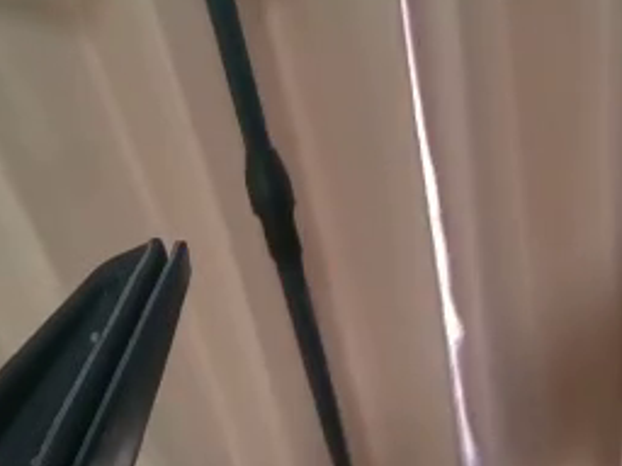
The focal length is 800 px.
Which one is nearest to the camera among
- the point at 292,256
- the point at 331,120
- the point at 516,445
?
the point at 292,256

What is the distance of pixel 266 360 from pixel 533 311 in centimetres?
34.3

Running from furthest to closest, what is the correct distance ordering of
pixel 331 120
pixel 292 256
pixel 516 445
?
1. pixel 516 445
2. pixel 331 120
3. pixel 292 256

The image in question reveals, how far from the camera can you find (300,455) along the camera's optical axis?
1.06 m

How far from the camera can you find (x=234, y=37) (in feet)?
1.88

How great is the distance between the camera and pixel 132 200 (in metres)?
0.85

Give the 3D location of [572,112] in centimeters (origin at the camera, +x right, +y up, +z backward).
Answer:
(28.5, 13.0, -85.0)

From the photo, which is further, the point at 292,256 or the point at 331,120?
the point at 331,120

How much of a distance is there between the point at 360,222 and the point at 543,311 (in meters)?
0.29

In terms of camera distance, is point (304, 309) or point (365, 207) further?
point (365, 207)

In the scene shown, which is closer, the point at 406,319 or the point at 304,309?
the point at 304,309

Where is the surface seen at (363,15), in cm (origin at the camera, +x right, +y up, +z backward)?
(5.2, 20.1, -76.2)

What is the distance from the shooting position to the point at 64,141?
2.618 feet

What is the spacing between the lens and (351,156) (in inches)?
33.50

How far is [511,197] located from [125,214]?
41.9cm

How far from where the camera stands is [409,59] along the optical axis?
0.78m

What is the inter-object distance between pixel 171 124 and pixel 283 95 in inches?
4.54

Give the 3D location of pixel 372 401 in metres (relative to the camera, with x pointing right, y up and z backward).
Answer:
(0.085, -0.228, -1.058)

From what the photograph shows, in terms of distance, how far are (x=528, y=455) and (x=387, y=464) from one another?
0.711 ft

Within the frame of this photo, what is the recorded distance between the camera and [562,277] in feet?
3.19

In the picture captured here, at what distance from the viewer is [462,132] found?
0.81m

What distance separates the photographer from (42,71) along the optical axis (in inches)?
29.98

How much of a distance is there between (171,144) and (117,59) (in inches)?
3.57
